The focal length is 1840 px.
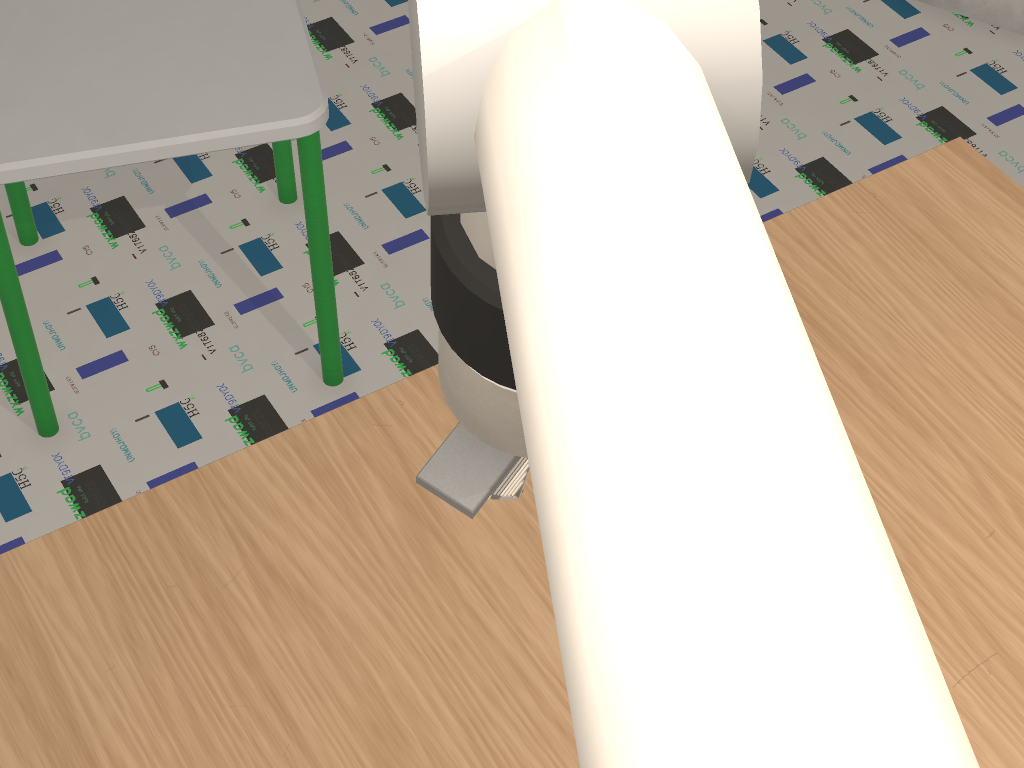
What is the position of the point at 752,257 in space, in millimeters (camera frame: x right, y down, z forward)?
(46, -24, 354)

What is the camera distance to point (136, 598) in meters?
1.082

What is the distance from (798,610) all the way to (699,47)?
0.679ft

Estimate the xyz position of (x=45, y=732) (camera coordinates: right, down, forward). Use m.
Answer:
(-0.259, 0.193, 1.020)

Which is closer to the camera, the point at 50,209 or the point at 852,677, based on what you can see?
the point at 852,677

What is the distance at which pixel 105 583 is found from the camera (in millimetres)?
1090

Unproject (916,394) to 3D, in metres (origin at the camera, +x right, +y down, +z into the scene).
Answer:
(0.263, 0.007, 1.194)

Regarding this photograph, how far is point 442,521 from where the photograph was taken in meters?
1.122

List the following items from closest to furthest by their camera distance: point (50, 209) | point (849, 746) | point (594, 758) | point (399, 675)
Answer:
point (849, 746), point (594, 758), point (399, 675), point (50, 209)

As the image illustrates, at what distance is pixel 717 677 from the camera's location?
0.261 metres

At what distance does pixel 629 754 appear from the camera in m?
0.263

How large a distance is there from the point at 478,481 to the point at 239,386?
1.896 metres

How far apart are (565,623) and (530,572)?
79.7 cm

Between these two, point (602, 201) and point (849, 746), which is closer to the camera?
point (849, 746)

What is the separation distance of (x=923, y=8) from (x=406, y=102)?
886mm

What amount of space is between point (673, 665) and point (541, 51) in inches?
7.74

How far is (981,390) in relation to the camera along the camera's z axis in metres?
1.196

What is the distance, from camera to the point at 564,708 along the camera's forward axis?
1.030 m

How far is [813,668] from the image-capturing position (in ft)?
0.849

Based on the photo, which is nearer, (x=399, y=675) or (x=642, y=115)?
(x=642, y=115)

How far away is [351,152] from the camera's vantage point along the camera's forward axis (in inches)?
110.35

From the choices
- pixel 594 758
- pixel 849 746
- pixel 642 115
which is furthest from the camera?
pixel 642 115

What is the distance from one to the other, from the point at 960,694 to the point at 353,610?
0.351 meters
